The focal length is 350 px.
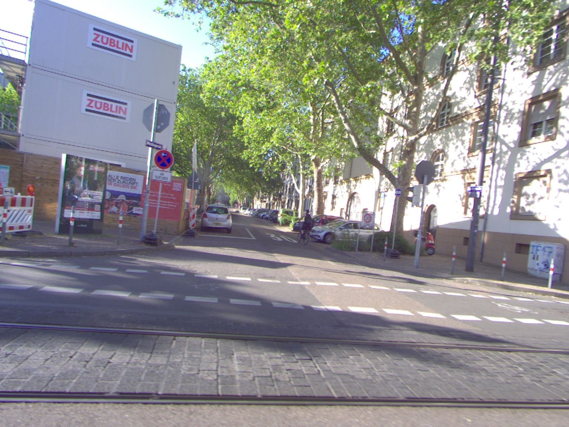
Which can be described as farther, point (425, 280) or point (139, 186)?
point (139, 186)

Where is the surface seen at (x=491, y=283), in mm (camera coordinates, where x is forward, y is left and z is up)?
(11239, -6700, -2197)

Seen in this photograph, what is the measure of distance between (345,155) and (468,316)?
89.5 feet

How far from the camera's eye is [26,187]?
1386 cm

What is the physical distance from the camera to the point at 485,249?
17.0 metres

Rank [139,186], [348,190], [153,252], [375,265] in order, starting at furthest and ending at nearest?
[348,190]
[139,186]
[375,265]
[153,252]

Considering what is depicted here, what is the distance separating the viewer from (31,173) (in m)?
13.9

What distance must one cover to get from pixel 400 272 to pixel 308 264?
340 cm

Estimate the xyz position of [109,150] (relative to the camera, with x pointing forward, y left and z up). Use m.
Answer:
(16.37, 8.08, 2.78)

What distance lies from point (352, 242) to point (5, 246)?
1304 centimetres

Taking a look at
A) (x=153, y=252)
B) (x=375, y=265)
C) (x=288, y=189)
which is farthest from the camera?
(x=288, y=189)

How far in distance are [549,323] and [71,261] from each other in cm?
996

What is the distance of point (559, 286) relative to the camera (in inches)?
477

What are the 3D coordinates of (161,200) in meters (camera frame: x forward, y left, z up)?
(15.48, 5.37, 0.54)

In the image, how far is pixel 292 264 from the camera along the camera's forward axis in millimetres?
10627

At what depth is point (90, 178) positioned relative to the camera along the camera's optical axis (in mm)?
11335

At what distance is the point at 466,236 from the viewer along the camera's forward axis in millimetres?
18509

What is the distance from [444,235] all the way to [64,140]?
65.6 ft

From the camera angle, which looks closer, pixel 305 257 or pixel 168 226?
pixel 305 257

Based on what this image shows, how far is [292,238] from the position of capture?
859 inches

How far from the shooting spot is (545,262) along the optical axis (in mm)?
13418

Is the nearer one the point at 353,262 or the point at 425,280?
the point at 425,280

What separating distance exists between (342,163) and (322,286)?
109 ft
